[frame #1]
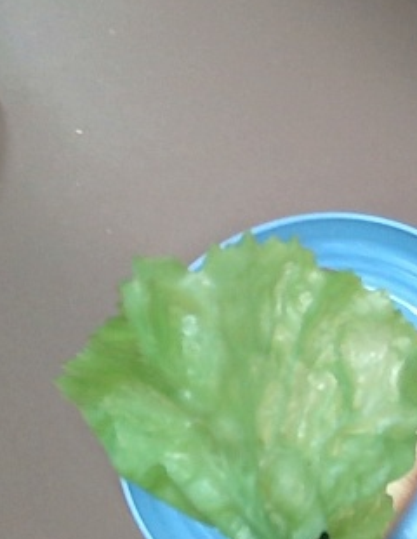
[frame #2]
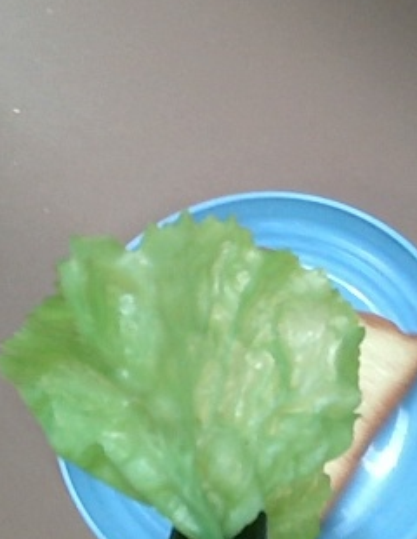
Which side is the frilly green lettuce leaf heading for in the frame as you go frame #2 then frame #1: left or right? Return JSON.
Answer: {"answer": "right"}
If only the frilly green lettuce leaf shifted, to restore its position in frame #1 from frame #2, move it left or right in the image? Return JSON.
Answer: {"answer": "right"}
